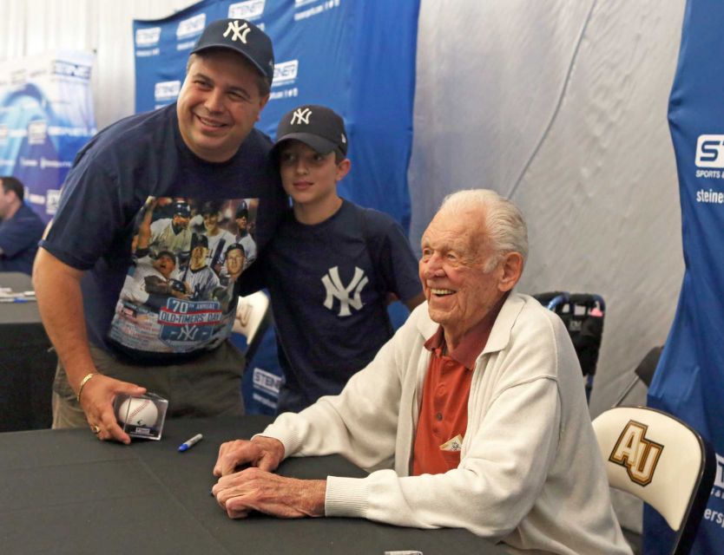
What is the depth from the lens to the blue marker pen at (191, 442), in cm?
190.9
